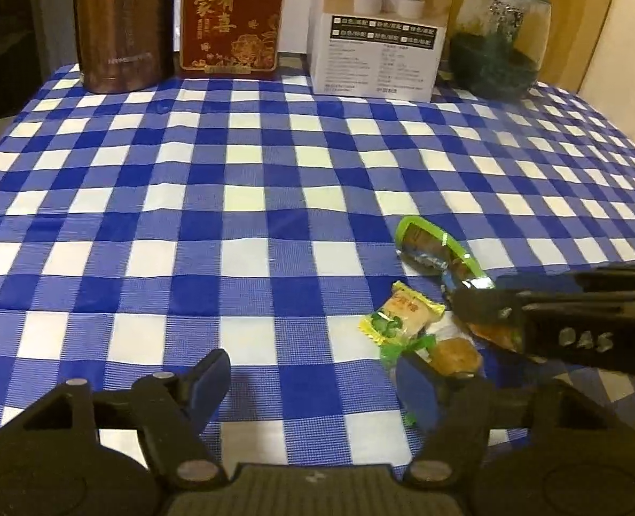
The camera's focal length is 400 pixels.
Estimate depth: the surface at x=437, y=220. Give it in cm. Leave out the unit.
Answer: 27.6
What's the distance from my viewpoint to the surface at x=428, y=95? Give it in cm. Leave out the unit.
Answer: 40.7
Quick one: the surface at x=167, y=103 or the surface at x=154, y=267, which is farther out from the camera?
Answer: surface at x=167, y=103
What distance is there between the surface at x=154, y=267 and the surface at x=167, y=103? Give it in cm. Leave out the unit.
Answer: 21.1
